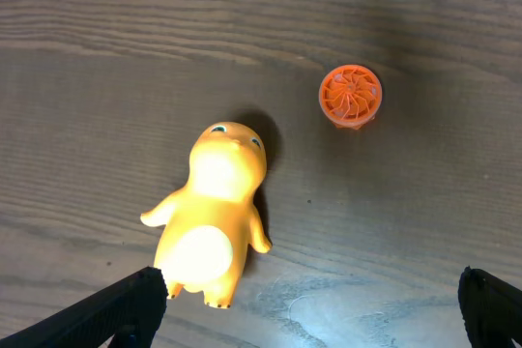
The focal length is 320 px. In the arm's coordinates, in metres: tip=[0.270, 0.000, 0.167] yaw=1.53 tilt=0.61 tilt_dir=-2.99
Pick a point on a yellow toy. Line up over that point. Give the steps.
Yellow toy: pixel (208, 214)
Spot straight below the gripper: (334, 243)
Error right in the picture ≈ -0.088 m
Error up in the picture ≈ 0.022 m
Picture right, in the arm's axes = (cos(yaw), sin(yaw)) = (cos(1.53), sin(1.53)) = (0.041, 0.999)
Picture up, in the arm's axes = (-sin(yaw), cos(yaw)) = (-0.999, 0.041)
Move = error right * picture right + error up * picture up = -0.088 * (0.041, 0.999) + 0.022 * (-0.999, 0.041) = (-0.026, -0.087) m
New position = tip + move = (0.270, 0.000) + (-0.026, -0.087) = (0.244, -0.087) m
Length of the move = sqrt((-0.026)^2 + (-0.087)^2) = 0.091 m
Already lined up (within 0.02 m)? 0.091 >= 0.02, so no
